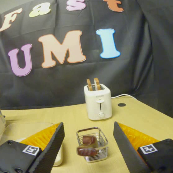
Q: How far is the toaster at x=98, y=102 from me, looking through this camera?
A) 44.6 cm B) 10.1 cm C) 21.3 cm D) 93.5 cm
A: A
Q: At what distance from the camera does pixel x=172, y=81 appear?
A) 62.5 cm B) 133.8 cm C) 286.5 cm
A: A
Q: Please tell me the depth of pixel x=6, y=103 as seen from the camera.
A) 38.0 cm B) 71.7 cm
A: B
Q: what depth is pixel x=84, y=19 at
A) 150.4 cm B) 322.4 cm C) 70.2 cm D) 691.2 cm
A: C
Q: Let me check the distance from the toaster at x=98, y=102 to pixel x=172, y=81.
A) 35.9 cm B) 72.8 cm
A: B
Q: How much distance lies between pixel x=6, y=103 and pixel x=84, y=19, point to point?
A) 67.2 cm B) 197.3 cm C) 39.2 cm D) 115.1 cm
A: D
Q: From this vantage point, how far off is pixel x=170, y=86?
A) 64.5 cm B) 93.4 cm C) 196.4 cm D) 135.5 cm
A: A
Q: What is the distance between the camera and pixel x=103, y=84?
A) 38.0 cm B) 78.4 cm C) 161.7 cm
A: B
